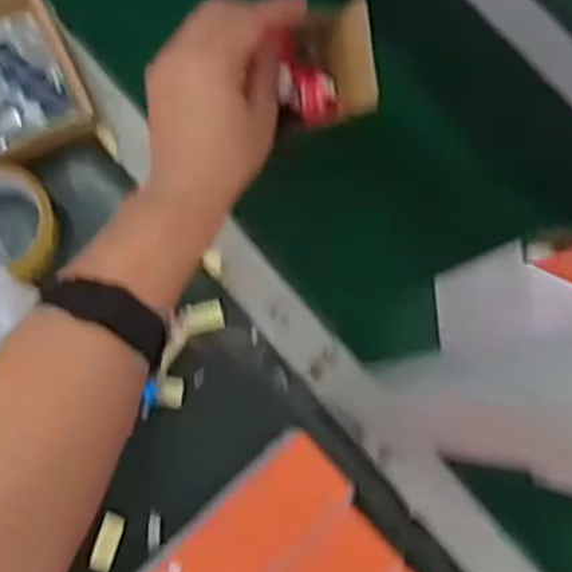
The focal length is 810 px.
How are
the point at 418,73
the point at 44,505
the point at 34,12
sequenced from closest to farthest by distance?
the point at 44,505, the point at 34,12, the point at 418,73

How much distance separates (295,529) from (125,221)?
27.1cm

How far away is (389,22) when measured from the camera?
0.752 m

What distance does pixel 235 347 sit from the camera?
0.671 m

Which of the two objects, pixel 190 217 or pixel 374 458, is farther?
pixel 374 458

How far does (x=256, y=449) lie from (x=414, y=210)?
28.9cm

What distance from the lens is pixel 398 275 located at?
819mm

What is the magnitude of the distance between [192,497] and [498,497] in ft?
0.882

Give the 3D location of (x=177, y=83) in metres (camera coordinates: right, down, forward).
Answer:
(-0.063, -0.117, 0.455)

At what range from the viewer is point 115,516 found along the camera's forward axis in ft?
2.132

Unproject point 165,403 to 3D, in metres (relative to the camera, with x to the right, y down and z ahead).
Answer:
(-0.099, 0.094, 0.657)

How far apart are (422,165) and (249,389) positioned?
0.938 feet

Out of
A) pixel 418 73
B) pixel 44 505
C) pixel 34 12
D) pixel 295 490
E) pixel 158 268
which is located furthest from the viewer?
pixel 418 73

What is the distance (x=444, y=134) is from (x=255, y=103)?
360 mm

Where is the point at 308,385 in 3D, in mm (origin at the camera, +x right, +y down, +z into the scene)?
(16, 79, 675)

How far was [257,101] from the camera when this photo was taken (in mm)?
472

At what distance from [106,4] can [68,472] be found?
73.0 cm

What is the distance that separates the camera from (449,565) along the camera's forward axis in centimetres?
68.7

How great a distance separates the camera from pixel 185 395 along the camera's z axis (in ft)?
2.173

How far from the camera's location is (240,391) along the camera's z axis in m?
0.671

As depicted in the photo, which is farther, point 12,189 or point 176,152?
point 12,189

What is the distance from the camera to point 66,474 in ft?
1.279

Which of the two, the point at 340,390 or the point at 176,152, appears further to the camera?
the point at 340,390
